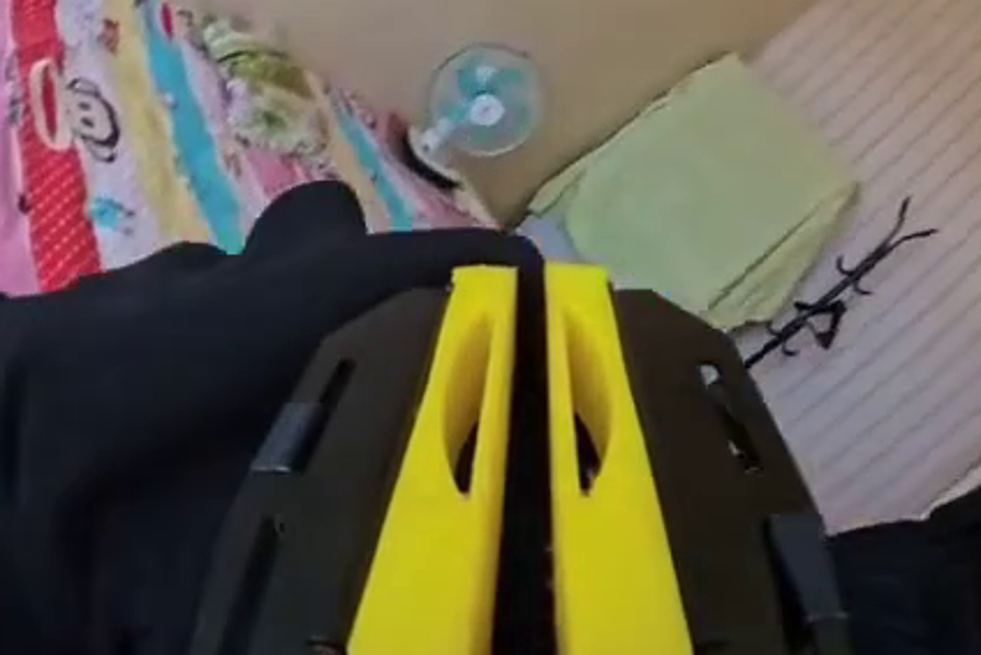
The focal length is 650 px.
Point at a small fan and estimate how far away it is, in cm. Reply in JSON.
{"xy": [480, 105], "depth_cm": 194.8}
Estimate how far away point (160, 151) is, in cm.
104.6
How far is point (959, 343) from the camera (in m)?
2.534
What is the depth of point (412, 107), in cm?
215.4
